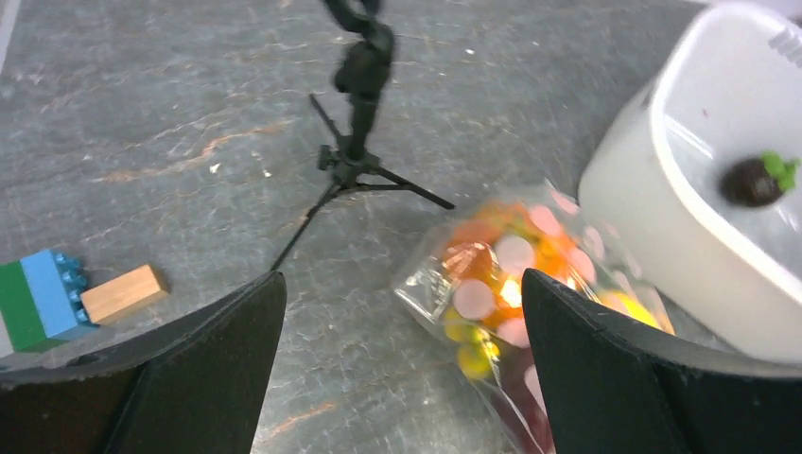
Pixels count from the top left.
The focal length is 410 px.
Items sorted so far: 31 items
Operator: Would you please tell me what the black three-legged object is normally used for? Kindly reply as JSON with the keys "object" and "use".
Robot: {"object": "tripod", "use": "holding a camera, phone or similar device steady"}
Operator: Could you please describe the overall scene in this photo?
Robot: The photo looks down on a grey, marble-patterned surface with a small black tripod, a clear plastic bag of colourful items and some small blocks on it. A white container on the right holds a dark purple object with a green top. Two dark gripper fingers reach in from the bottom of the view.
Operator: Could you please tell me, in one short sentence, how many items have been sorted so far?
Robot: So far, 31 items have been sorted.
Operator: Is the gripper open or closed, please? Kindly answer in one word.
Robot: Open
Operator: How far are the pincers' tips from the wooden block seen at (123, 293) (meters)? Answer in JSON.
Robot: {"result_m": 0.271}
